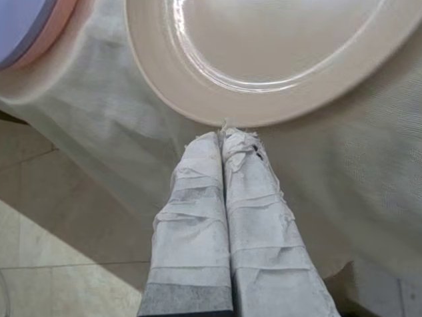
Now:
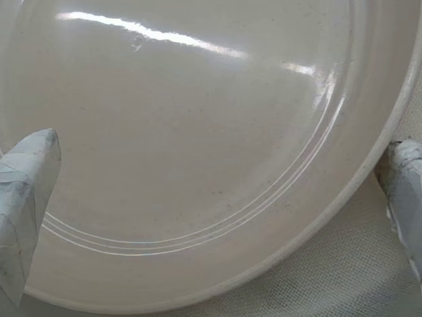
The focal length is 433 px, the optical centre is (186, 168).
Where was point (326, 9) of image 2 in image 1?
out of view
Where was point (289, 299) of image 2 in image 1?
[373, 89]
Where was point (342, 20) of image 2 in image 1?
out of view
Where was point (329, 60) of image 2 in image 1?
out of view
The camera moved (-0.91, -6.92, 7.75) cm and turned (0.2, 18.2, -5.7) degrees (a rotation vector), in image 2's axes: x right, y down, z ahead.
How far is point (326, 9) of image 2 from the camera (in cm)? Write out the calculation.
In image 1: out of view, so can't triangulate
Depth by eye ≈ 12.7 cm
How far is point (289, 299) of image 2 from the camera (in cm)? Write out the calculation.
In image 1: (373, 89)
Lens distortion: small
Corrected for the turn = (373, 89) rotated by (-0.2, -18.2, 5.7) degrees = (231, 108)
Parallax in y = 108 - 299 = -191 px
Pixels from centre = 108 - 168 = -60 px
Depth = (focal length × move down - pixels from centre × move ahead) / parallax = (433 × (-6.92) - (-60) × 7.75) / (-191) = (-2996.36 - (-465)) / (-191) = -2531.36 / (-191) = 13.3 cm
